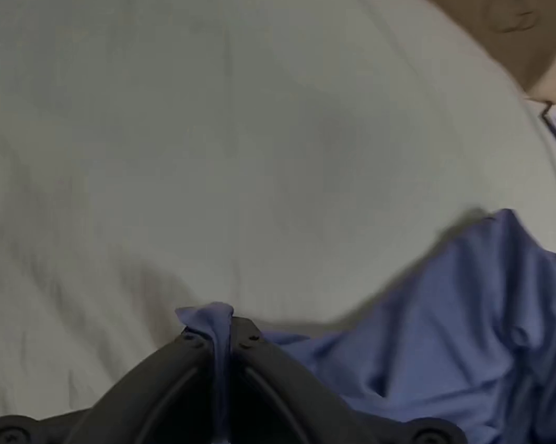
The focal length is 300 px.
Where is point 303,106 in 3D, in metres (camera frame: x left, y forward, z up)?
(-0.022, 0.214, 0.087)

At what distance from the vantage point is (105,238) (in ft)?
0.450

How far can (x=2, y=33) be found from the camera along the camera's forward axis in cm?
17.8

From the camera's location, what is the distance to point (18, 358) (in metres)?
0.098

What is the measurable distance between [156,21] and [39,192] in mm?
205

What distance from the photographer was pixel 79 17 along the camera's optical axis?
0.209m

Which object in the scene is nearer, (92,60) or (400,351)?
(400,351)

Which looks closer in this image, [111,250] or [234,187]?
[111,250]

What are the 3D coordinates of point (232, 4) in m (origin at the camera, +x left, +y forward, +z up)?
(0.041, 0.266, 0.239)

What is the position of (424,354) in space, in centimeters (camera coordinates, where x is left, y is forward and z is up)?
(-8.6, 15.0, -7.6)

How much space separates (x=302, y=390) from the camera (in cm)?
6.6

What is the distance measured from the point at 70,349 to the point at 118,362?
2.5 centimetres

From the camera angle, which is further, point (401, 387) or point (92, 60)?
point (92, 60)

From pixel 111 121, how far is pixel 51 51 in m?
0.126

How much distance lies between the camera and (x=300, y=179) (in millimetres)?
185

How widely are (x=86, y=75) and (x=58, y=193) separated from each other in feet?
0.361

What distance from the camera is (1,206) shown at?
0.123 m

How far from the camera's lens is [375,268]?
6.82 inches

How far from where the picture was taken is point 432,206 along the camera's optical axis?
0.683 ft

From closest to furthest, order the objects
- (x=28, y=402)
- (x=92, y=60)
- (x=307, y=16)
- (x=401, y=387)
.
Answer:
(x=28, y=402) → (x=401, y=387) → (x=92, y=60) → (x=307, y=16)

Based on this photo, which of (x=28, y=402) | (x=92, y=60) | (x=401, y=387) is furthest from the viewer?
(x=92, y=60)

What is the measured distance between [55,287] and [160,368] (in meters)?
0.094

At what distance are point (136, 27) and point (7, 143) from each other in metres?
0.164
